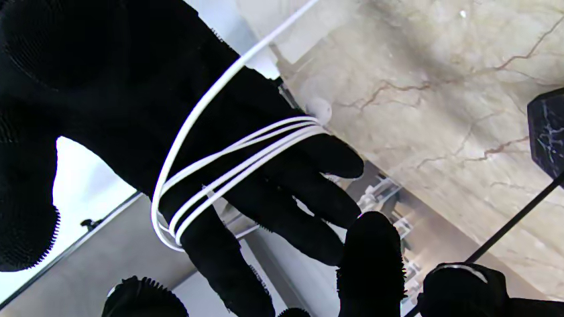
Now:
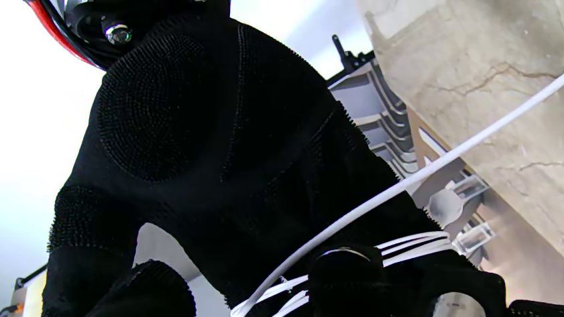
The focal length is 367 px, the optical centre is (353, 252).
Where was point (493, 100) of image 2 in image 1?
[382, 111]
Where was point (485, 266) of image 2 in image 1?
[408, 255]
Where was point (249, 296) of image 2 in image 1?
moved
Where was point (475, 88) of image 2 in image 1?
[367, 103]
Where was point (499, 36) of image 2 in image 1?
[373, 59]
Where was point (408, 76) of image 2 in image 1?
[314, 96]
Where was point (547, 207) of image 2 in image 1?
[445, 195]
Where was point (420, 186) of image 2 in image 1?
hidden
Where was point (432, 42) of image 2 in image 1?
[326, 66]
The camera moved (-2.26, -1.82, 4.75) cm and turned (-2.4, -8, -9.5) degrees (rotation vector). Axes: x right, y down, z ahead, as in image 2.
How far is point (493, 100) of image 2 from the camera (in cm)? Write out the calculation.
Match in image 1: (382, 111)
Lens distortion: small
With the camera's turn undone = (382, 111) rotated by (2.4, 8, 9.5) degrees = (461, 101)
Shift in x = 461 - 493 = -32 px
Pixels from centre = 461 - 353 = 108 px
Depth = (focal length * move right - pixels from centre * move ahead) / shift = (367 * (-2.26) - 108 * 4.75) / (-32) = (-829.42 - 513) / (-32) = -1342.42 / (-32) = 42.0 cm
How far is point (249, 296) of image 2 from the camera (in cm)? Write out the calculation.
Match in image 1: it moved, so can't triangulate
Depth by eye ~ 15.2 cm
